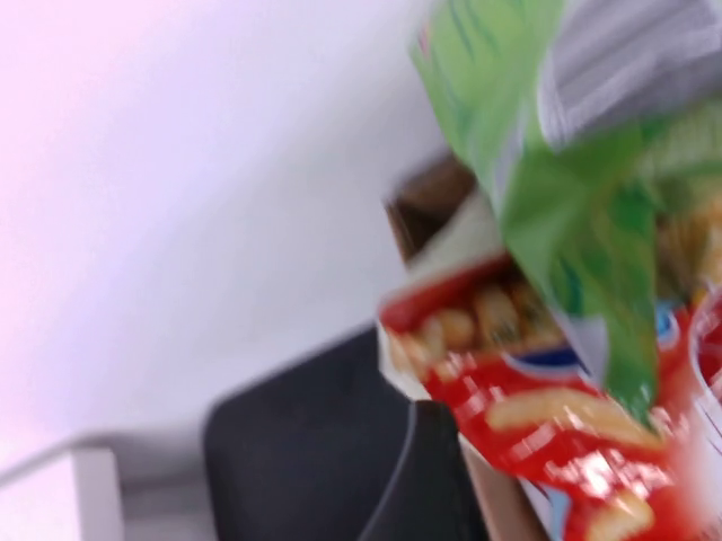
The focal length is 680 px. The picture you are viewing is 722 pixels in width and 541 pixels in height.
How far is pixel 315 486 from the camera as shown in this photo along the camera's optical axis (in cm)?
44.2

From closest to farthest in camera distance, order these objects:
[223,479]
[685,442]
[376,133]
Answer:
[685,442], [376,133], [223,479]

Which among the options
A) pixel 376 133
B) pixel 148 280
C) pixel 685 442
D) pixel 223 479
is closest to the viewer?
pixel 685 442

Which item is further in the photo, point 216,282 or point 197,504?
point 197,504

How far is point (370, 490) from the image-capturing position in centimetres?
42.0

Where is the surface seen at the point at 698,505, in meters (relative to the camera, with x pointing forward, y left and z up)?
(0.220, -0.110, -0.073)

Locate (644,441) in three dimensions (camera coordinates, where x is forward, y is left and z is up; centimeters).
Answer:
(22.1, -9.3, -5.2)

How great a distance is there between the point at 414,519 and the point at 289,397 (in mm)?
401

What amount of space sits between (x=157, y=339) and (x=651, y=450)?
1.060 feet

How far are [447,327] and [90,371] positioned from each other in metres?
0.324

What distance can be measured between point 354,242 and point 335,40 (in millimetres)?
126

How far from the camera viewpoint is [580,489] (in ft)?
0.753

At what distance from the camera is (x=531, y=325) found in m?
0.222

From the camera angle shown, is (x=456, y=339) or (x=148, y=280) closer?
(x=456, y=339)

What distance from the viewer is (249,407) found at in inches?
19.16

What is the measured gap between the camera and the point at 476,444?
235 millimetres

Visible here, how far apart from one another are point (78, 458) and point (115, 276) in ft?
0.551

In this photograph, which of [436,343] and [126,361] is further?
[126,361]

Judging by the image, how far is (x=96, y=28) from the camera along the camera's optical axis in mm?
291

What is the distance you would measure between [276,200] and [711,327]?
0.221 metres

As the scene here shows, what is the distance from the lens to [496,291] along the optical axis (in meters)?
0.224

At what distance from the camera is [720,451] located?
0.706 feet

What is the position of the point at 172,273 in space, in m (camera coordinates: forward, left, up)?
(0.401, 0.108, 0.004)
